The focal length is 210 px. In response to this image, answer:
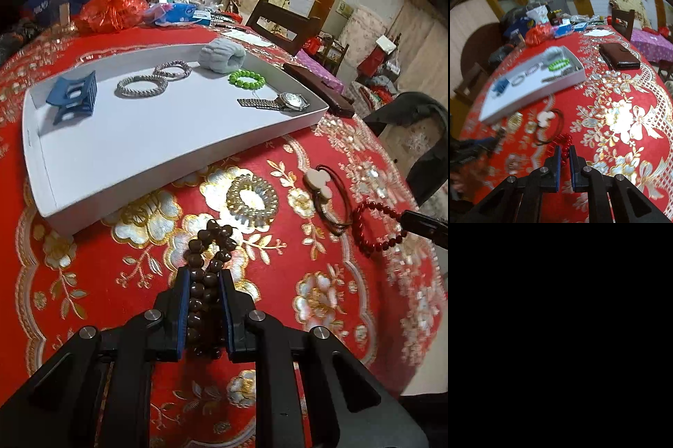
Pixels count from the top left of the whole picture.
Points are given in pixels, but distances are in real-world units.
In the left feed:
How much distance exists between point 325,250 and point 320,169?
9.6 cm

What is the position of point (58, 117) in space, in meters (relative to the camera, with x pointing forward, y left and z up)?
(0.147, 0.165, 0.112)

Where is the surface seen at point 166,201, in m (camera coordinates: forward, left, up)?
(0.148, 0.041, 0.016)

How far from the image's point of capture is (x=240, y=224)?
0.156m

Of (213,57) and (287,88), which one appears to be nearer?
(213,57)

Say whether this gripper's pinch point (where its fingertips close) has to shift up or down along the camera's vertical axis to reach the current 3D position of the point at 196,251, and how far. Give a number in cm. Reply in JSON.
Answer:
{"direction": "up", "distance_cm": 1.8}

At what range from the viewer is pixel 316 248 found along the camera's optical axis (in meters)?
0.166

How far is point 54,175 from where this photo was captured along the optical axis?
0.425ft

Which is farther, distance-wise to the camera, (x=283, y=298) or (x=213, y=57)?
(x=213, y=57)

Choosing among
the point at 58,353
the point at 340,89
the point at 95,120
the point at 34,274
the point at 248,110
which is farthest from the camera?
the point at 340,89

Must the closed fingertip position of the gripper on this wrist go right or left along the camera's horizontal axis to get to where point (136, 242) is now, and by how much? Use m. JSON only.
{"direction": "left", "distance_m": 0.043}

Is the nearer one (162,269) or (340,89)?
(162,269)

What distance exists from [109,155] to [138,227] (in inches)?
2.80

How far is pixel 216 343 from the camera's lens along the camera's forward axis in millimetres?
113

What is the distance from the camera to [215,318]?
11.8cm

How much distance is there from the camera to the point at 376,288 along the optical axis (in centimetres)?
16.8

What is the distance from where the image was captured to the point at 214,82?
0.240 m

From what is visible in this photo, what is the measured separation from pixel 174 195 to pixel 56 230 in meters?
0.088

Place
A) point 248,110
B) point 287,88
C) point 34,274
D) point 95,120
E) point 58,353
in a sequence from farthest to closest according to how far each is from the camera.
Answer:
point 287,88 → point 248,110 → point 95,120 → point 34,274 → point 58,353

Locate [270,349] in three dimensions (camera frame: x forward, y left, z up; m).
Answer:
(0.062, -0.017, -0.042)

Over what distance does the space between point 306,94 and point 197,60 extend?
18.0 cm

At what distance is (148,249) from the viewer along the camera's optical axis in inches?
5.11

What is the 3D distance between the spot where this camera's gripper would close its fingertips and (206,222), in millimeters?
42

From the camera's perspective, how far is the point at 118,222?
13.1 centimetres

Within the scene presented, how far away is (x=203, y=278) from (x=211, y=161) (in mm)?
92

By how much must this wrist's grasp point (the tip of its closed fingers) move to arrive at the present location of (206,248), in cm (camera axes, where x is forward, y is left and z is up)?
(1.1, -0.2, 2.0)

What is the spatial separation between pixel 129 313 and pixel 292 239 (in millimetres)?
129
